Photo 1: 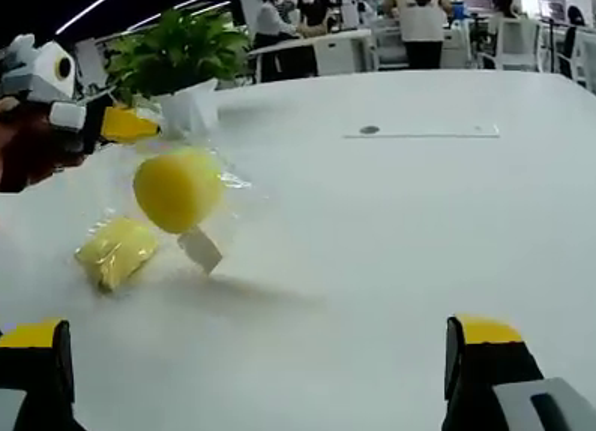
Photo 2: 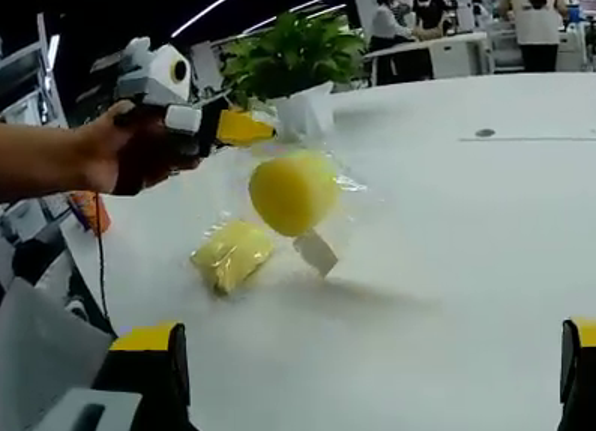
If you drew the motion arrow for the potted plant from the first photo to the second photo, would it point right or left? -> right
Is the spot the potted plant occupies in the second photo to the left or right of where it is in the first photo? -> right
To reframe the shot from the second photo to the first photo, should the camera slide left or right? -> right
